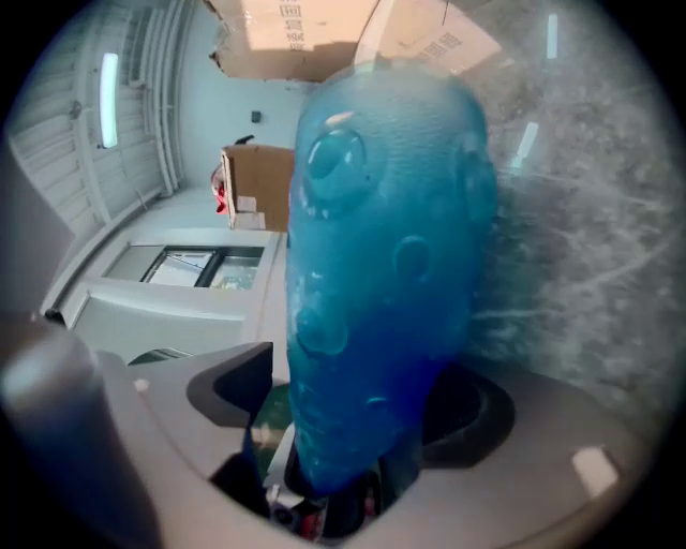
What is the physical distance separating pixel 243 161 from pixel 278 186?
0.208 m

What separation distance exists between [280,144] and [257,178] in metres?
2.078

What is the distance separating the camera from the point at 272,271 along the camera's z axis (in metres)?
1.113

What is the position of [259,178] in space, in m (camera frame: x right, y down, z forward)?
(-0.416, -0.453, 0.683)

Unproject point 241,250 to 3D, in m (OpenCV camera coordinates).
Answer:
(-1.085, -0.212, 1.540)

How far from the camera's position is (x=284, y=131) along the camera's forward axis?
1.906m

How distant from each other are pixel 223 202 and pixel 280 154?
0.476m

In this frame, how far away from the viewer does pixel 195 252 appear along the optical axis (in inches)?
55.79

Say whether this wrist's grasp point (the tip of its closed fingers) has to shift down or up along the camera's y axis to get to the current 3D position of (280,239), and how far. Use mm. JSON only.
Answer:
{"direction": "up", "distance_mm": 332}

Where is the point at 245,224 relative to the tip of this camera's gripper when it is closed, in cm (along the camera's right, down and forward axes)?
(-54.6, -31.0, 70.6)

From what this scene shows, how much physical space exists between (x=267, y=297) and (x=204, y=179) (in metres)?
2.814

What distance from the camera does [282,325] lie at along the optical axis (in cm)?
85.1

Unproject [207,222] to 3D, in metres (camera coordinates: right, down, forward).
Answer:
(-1.463, -0.512, 1.390)

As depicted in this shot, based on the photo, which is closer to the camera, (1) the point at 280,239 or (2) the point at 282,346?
(2) the point at 282,346

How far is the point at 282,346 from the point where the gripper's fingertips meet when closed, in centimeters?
81.0

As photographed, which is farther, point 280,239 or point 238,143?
point 280,239

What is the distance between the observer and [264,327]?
0.816 metres

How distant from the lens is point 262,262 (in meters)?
1.157

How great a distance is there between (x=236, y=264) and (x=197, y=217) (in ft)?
2.531

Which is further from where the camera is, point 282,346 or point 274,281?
point 274,281

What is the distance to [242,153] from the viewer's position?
1.924 ft

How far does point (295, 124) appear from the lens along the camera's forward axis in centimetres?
187.2

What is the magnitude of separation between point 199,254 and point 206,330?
1050mm

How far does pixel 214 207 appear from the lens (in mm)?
1625
